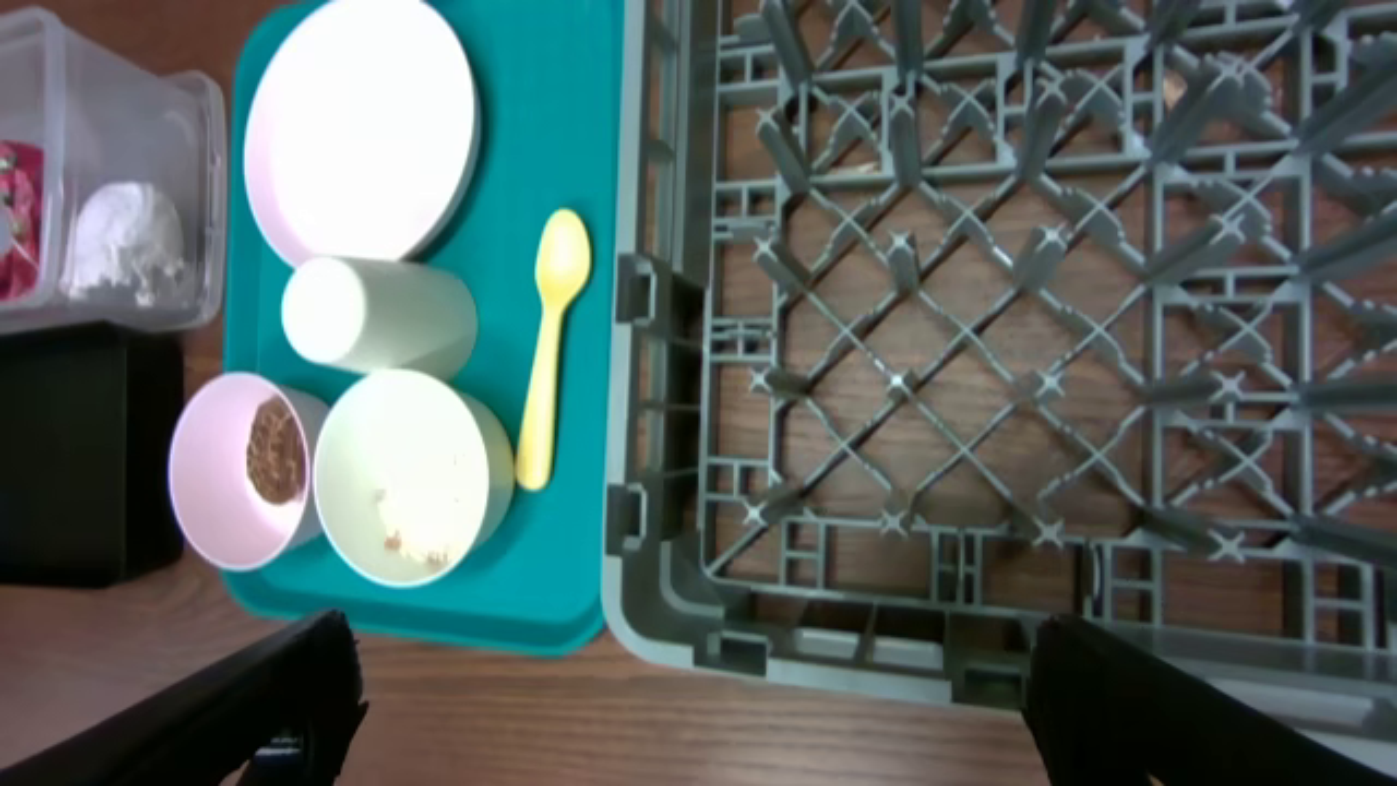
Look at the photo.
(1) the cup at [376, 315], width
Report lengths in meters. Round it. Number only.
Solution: 0.06
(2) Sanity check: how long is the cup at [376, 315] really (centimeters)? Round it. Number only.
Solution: 10
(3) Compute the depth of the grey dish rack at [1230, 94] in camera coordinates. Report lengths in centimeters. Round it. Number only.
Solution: 25
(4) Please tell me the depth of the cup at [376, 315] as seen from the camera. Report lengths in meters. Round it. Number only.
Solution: 0.37
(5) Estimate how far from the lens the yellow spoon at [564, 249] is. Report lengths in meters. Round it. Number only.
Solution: 0.40
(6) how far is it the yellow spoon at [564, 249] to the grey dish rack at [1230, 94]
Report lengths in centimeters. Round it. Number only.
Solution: 31
